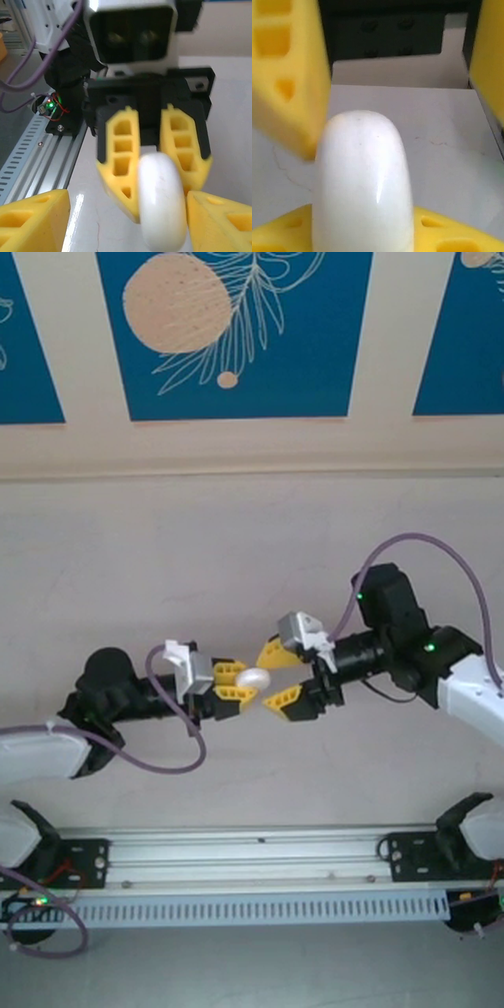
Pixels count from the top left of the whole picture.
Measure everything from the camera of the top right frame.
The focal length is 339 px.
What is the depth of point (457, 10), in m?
0.143
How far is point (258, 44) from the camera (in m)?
0.093
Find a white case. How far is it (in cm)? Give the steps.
Pixel: (360, 188)
Opposite edges: (312, 208), (413, 208)
Size in the image = 413 − 312 = 101 px
Real size ≈ 1.9 cm
Distance = focal length × real size / size in the image = 339 × 1.9 / 101 = 6.4 cm
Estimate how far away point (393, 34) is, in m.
0.147
